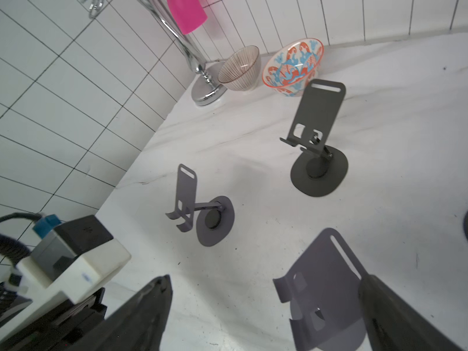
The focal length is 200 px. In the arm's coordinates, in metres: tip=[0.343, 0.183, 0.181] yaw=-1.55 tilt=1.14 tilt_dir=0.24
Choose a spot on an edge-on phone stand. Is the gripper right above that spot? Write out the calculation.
Edge-on phone stand: pixel (216, 216)
Where the gripper would land: (311, 304)
Gap right in the image ≈ -0.168 m
Gap up in the image ≈ 0.135 m
Image right, in the arm's axes = (cos(yaw), sin(yaw)) = (cos(-1.55), sin(-1.55)) = (0.021, -1.000)
Image up, in the arm's axes = (-sin(yaw), cos(yaw)) = (1.000, 0.021)
Move = gap right × image right + gap up × image up = -0.168 × (0.021, -1.000) + 0.135 × (1.000, 0.021) = (0.131, 0.171) m
Goal = tip + move = (0.343, 0.183) + (0.131, 0.171) = (0.474, 0.354) m
Length of the move = √(0.131² + 0.171²) = 0.215 m
Lined up (within 0.02 m)? 0.215 ≥ 0.02, so no
